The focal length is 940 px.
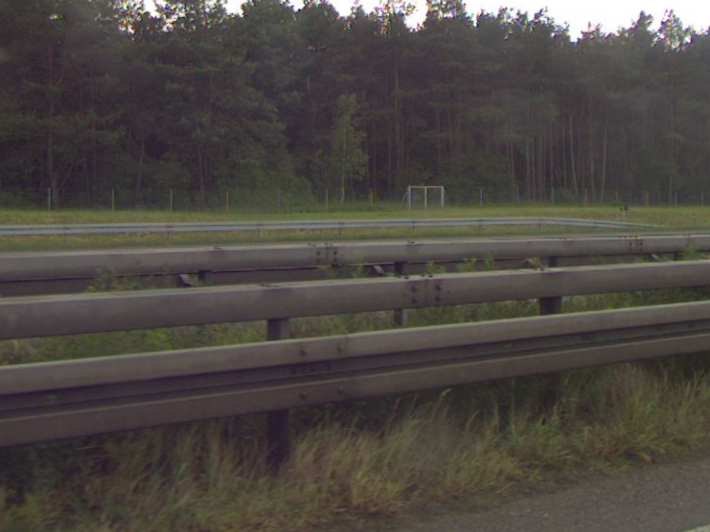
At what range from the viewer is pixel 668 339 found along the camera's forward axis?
6522mm

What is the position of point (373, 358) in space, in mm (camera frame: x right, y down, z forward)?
(71, 427, 4806)

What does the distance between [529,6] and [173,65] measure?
115 feet

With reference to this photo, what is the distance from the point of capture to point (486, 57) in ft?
219

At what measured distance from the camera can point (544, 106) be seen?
231 ft

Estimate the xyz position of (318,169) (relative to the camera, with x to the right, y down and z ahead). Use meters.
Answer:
(-2.43, -6.02, 61.32)

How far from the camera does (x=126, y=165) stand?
58.6 meters

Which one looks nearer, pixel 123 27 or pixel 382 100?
pixel 123 27

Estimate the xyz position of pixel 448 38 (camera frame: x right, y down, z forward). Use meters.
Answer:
(6.40, -15.27, 66.68)

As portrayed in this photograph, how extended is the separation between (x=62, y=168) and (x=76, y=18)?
8530mm

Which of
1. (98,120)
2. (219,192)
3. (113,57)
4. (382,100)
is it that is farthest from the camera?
(382,100)

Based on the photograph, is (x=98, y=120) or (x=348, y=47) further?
(x=348, y=47)

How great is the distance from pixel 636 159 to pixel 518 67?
16.4 meters

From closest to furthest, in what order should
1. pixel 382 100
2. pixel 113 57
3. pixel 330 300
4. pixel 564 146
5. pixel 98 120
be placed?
1. pixel 330 300
2. pixel 98 120
3. pixel 113 57
4. pixel 382 100
5. pixel 564 146

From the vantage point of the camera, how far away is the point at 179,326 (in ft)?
15.9

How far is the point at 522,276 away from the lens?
581 centimetres

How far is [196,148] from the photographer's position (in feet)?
179

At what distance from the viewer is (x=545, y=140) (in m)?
77.0

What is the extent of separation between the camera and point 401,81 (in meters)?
65.8

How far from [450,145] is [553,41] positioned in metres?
11.9

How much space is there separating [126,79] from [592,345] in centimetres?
4865

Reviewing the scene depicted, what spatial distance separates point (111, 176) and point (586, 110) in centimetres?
3974

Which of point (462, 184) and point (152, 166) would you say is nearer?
point (152, 166)
